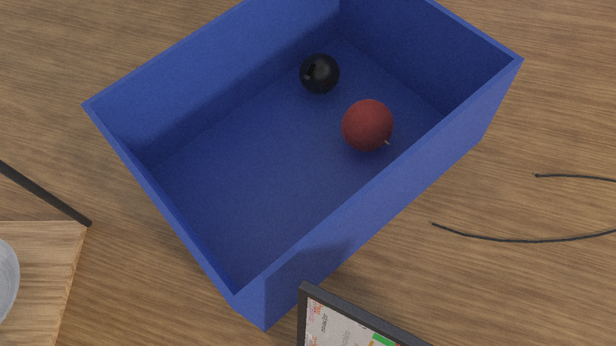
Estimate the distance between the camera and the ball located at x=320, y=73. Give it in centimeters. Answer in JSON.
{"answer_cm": 62.1}
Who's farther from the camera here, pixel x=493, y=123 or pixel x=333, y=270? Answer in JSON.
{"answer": "pixel x=493, y=123"}
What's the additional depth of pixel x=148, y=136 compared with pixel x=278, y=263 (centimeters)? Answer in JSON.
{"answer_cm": 20.0}
